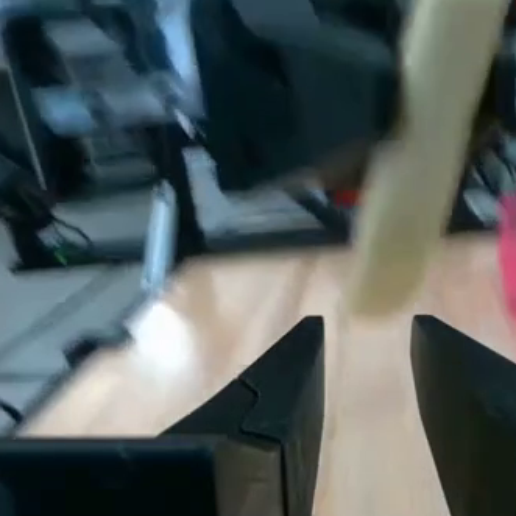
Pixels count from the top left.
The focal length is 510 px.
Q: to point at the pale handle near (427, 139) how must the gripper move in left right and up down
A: 0.011 m to the right / 0.041 m up.
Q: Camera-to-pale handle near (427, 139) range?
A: 0.098 m.
